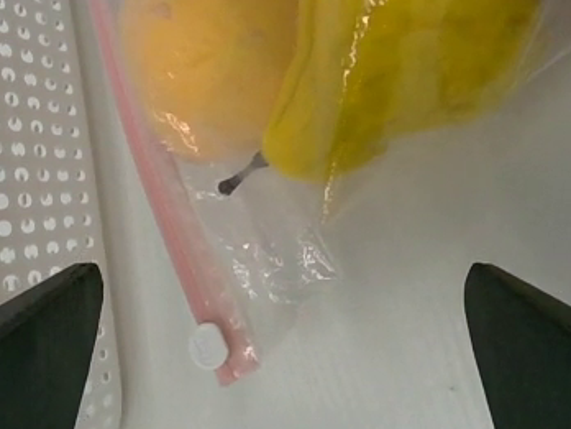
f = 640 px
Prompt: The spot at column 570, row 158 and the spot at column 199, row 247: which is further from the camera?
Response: the spot at column 199, row 247

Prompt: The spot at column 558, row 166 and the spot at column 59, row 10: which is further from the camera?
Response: the spot at column 59, row 10

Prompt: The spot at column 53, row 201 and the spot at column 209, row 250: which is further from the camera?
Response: the spot at column 53, row 201

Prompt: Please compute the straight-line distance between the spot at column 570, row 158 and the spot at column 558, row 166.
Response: 0.4 cm

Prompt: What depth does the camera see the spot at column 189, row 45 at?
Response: 18.5 cm

